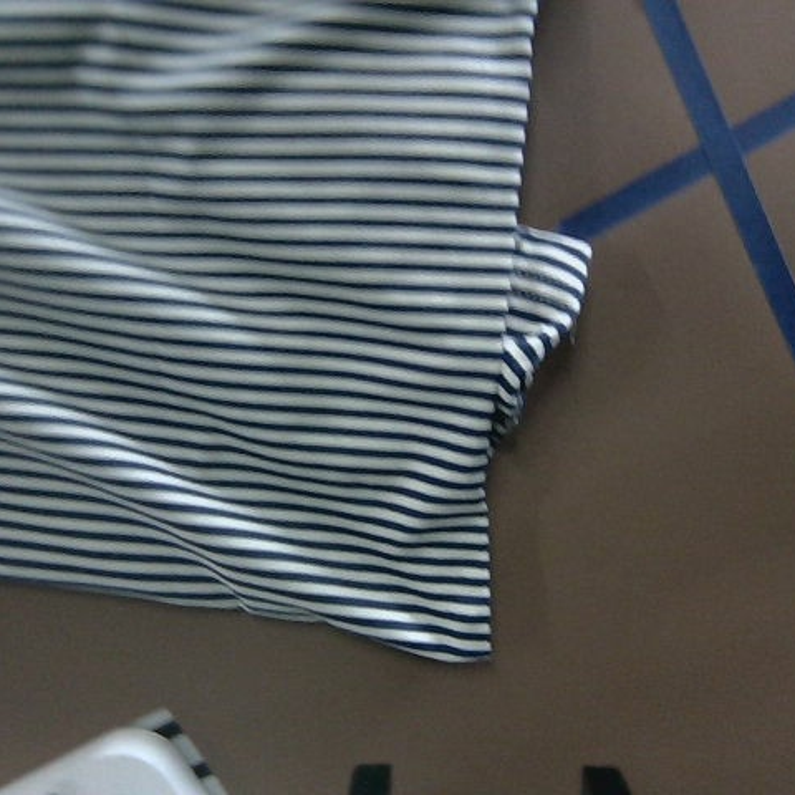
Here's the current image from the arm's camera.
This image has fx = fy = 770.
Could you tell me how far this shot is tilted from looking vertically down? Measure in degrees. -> 10
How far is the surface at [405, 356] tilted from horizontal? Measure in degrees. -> 6
